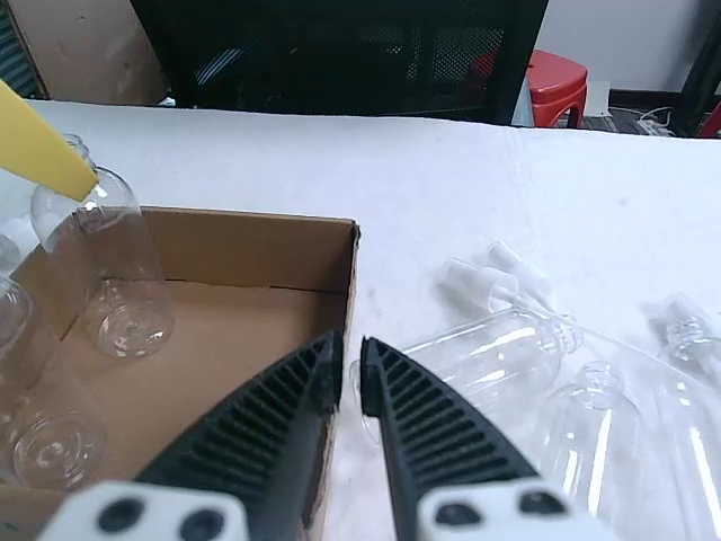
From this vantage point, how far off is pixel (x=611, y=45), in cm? The camera is 167.5 cm from pixel (x=611, y=45).
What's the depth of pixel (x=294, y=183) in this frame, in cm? Depth: 40.2 cm.
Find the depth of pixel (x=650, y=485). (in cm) 22.1 cm from the camera.
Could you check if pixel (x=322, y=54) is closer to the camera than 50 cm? no
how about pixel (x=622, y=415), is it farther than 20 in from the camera no
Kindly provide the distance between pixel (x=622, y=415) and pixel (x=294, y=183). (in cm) ~27.1 cm
